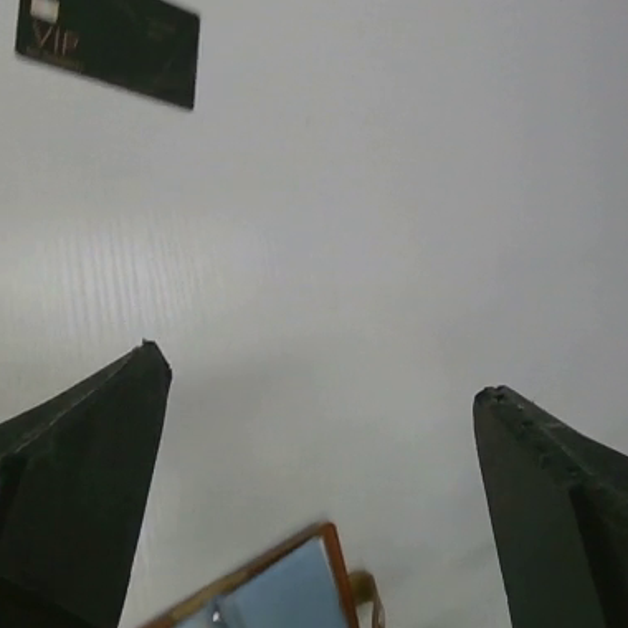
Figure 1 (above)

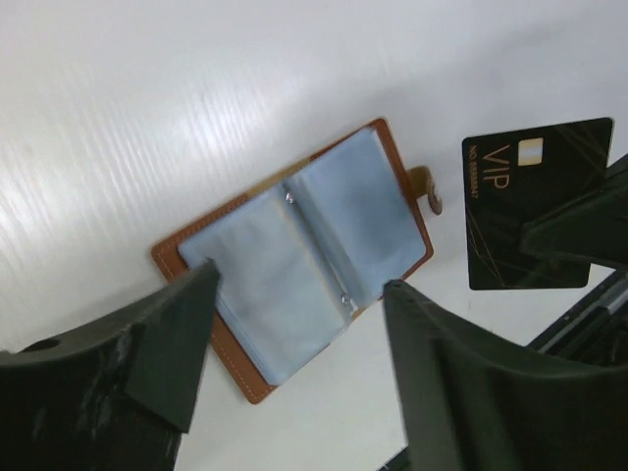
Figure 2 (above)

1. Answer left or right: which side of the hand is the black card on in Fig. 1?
left
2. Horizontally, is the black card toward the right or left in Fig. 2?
right
